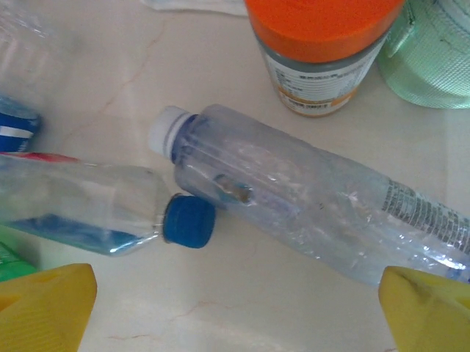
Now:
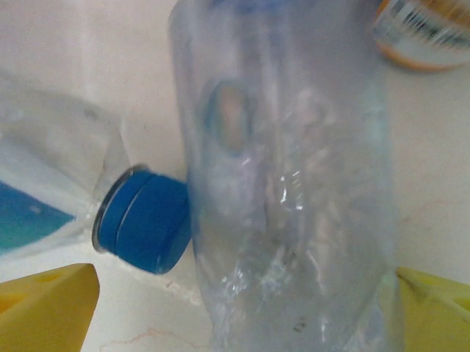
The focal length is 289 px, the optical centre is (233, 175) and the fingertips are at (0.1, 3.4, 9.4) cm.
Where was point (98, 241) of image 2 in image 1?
[166, 237]
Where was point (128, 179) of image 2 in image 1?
[174, 200]
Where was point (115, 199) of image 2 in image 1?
[170, 211]
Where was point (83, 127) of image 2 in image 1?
[143, 181]
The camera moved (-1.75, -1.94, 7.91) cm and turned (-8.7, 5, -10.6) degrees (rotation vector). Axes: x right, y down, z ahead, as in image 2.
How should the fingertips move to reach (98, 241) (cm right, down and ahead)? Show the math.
In image 1: (166, 237)
Lens distortion: small
Corrected for the turn = (166, 237) rotated by (8.7, -5, 10.6) degrees = (134, 178)
Disparity in y = 178 - 241 = -63 px
Pixels from centre = 178 - 175 = 3 px
Depth = (focal length × move down - pixels from centre × move ahead) / disparity = (289 × (-1.94) - 3 × 7.91) / (-63) = (-560.66 - 23.73) / (-63) = -584.39 / (-63) = 9.3 cm
Right of the camera = (x - centre x) × depth / focal length = (98 - 233) × 9.3 / 289 = -4.3 cm
Down from the camera = (y - centre y) × depth / focal length = (241 - 175) × 9.3 / 289 = 2.1 cm
Offset = (right, down, depth) - fingertips = (-4.3, 2.1, 9.3) - (0.1, 3.4, 9.4) = (-4.4, -1.3, -0.1) cm
Would the fingertips close on that exact spot? maybe
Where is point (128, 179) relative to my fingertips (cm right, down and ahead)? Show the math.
In image 1: (174, 200)
Lens distortion: small
Corrected for the turn = (174, 200) rotated by (8.7, -5, 10.6) degrees = (148, 142)
Disparity in y = 142 - 179 = -37 px
Pixels from centre = 142 - 175 = -33 px
Depth = (focal length × move down - pixels from centre × move ahead) / disparity = (289 × (-1.94) - (-33) × 7.91) / (-37) = (-560.66 - (-261.03)) / (-37) = -299.63 / (-37) = 8.1 cm
Right of the camera = (x - centre x) × depth / focal length = (128 - 233) × 8.1 / 289 = -2.9 cm
Down from the camera = (y - centre y) × depth / focal length = (179 - 175) × 8.1 / 289 = 0.1 cm
Offset = (right, down, depth) - fingertips = (-2.9, 0.1, 8.1) - (0.1, 3.4, 9.4) = (-3.0, -3.3, -1.3) cm
Would the fingertips close on that exact spot? no
